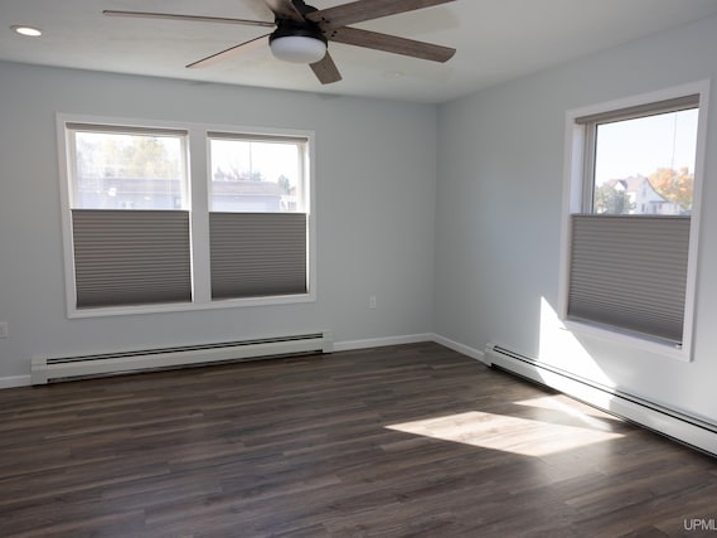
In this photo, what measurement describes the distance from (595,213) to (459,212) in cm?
156

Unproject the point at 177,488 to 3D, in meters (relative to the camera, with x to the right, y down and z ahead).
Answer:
(-0.93, 1.13, 2.59)

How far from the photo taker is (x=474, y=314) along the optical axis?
4961mm

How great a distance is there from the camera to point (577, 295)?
3.84 meters

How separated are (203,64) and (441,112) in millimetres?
3027

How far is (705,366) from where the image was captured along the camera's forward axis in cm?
298

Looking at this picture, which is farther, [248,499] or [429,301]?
[429,301]

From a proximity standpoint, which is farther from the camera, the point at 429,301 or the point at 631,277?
the point at 429,301

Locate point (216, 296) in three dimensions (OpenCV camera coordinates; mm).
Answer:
(-1325, 257, 4687)

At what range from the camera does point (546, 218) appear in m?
4.06

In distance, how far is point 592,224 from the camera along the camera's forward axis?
3683 millimetres

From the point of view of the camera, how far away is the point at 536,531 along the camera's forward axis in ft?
7.39

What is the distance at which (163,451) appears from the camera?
2.98 meters

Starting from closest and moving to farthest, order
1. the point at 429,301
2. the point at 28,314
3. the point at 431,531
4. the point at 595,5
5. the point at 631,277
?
the point at 431,531 < the point at 595,5 < the point at 631,277 < the point at 28,314 < the point at 429,301

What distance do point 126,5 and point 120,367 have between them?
2.86 m

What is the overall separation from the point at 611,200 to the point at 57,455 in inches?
156

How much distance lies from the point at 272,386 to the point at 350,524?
1948 millimetres

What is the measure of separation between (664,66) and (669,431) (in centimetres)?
224

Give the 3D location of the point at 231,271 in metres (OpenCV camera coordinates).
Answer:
(-1.19, 0.02, 4.71)

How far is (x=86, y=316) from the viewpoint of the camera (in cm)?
422

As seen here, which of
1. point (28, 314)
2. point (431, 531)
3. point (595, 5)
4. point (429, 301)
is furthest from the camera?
point (429, 301)

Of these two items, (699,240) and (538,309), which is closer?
(699,240)

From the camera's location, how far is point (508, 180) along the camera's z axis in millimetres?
4446
